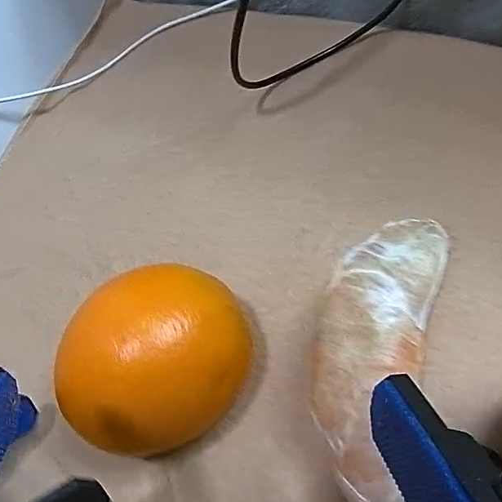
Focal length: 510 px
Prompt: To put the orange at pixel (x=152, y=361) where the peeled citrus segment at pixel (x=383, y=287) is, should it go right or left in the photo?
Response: right

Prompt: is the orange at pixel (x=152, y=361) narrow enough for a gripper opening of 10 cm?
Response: yes

